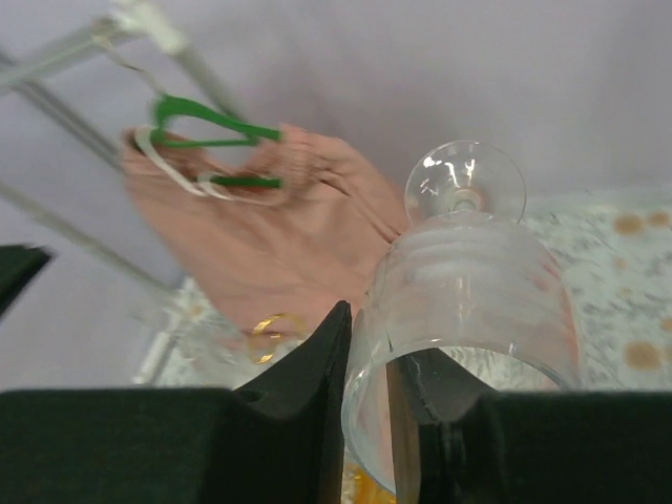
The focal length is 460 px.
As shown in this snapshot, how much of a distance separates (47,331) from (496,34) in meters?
0.85

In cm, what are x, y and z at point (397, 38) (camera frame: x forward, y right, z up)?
(56.1, 7.7, 26.6)

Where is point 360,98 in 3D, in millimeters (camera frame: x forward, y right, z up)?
(655, 37, 221)

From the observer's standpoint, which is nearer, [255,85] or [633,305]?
[633,305]

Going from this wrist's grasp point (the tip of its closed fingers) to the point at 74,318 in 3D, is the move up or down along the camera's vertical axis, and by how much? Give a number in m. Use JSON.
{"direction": "down", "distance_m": 0.103}

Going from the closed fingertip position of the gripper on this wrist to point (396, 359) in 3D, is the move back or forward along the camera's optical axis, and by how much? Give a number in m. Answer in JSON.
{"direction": "back", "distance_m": 0.050}

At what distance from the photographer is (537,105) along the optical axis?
58.2 cm

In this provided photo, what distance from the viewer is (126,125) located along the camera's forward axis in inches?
33.91

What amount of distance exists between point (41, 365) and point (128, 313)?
178 millimetres

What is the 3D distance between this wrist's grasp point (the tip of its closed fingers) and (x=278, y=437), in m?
0.11

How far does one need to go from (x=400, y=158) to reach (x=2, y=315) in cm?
55.5

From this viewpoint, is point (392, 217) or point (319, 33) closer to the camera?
point (392, 217)

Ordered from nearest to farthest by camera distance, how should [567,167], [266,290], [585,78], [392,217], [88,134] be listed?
[392,217], [585,78], [567,167], [266,290], [88,134]

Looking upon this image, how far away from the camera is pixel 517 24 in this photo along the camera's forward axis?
503mm

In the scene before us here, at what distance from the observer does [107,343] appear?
918 mm

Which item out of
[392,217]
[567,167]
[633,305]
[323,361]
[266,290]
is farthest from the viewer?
[266,290]

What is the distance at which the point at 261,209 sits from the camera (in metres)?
0.56

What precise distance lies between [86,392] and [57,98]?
0.98 meters

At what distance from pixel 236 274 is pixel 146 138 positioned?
10.09 inches

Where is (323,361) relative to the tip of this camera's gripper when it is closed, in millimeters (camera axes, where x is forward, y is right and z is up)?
(-53, -14, -3)

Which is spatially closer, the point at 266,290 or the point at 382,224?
the point at 382,224

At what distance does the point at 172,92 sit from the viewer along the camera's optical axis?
74.3 centimetres

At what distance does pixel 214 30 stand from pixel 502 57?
1.250 ft

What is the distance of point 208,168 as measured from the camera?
54.4 cm

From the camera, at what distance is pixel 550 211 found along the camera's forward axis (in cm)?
71.3

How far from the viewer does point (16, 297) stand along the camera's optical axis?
15.12 inches

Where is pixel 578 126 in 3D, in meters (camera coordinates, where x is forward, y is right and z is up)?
(0.591, 0.329, 0.171)
